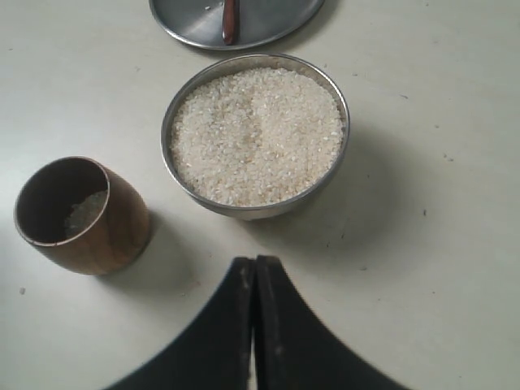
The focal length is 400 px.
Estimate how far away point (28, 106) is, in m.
0.415
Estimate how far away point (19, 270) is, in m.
0.331
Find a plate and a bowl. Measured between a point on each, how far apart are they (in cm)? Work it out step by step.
Plate: pixel (192, 20), depth ≈ 43.3 cm
Bowl: pixel (242, 62), depth ≈ 32.6 cm
Difference in the image plane ≈ 9.6 cm
Depth difference = 43.3 − 32.6 = 10.7 cm
Distance = √(difference in the image plane² + depth difference²) = √(9.6² + 10.7²) = 14.4 cm
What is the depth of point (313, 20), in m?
0.421
